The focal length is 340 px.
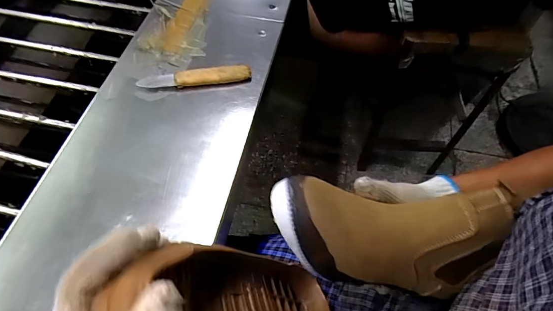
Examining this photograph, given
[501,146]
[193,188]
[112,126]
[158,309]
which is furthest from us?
[501,146]

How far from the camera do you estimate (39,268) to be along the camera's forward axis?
36.4 centimetres

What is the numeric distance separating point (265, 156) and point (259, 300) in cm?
92.0

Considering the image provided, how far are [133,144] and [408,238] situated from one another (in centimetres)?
35.3

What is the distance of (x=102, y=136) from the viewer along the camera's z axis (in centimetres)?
45.6

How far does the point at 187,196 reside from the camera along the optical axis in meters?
0.412

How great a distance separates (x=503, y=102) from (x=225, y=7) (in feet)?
4.335

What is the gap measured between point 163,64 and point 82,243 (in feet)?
0.939

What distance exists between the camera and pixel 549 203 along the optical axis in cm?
25.0

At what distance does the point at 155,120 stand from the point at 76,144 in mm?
105

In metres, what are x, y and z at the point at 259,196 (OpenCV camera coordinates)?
(-0.059, 0.143, 1.181)

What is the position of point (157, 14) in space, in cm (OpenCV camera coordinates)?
(-20.4, -24.2, 58.5)

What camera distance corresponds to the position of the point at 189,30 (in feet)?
1.869

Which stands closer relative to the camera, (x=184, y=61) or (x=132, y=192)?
(x=132, y=192)

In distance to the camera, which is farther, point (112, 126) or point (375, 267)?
point (112, 126)

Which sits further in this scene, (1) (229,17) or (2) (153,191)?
(1) (229,17)

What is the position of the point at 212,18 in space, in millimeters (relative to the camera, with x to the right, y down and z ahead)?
(-110, -235, 585)

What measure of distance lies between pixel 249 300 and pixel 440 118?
1.305 m

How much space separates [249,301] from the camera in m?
0.342

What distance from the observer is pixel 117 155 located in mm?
438

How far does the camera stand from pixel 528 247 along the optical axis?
0.265m

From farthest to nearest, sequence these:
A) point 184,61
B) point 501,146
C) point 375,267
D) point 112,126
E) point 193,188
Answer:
point 501,146 → point 184,61 → point 112,126 → point 193,188 → point 375,267

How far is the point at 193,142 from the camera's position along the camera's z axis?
45.6 cm
